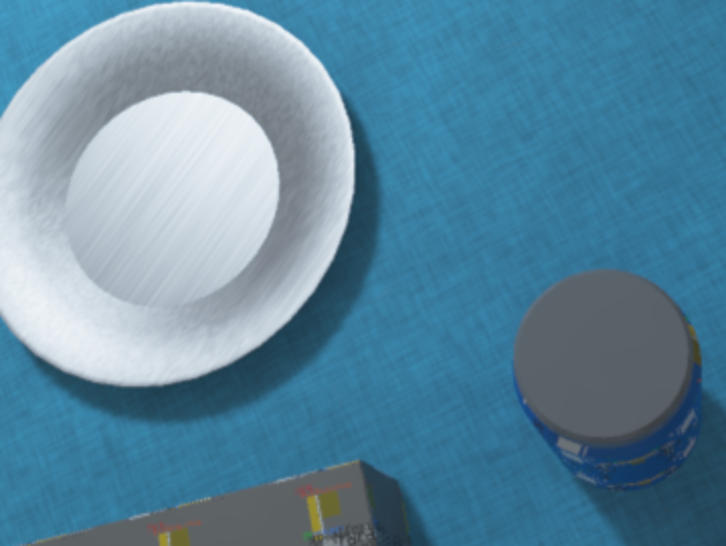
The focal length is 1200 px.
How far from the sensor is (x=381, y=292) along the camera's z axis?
0.617 metres

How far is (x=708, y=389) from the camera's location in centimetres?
55.7

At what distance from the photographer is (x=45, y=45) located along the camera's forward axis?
719 mm

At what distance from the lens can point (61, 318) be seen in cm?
64.7

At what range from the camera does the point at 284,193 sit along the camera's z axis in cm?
64.2

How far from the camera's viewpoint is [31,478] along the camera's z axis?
638 millimetres

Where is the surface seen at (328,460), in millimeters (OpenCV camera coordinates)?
(-17, 94, 597)

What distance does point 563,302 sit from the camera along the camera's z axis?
45.8 centimetres

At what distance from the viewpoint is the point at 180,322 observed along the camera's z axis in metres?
0.633

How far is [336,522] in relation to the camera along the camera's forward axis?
515 mm
